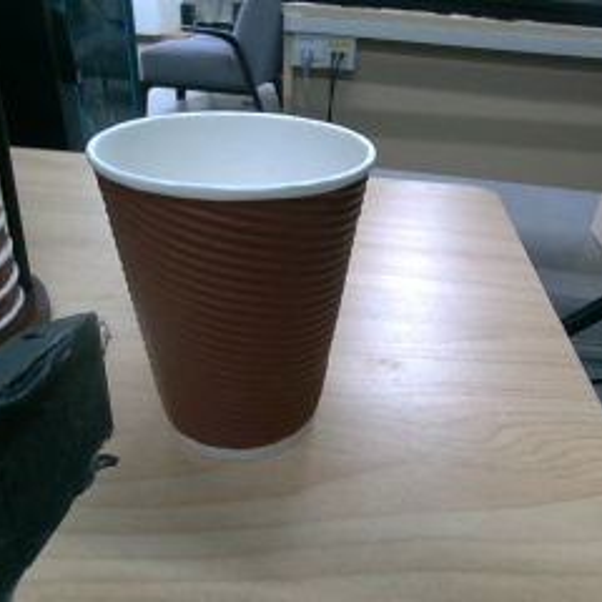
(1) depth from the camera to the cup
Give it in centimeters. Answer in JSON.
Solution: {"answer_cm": 15.3}
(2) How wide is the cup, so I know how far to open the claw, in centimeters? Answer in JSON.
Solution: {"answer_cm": 7.0}
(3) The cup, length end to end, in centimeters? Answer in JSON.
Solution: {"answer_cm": 11.9}
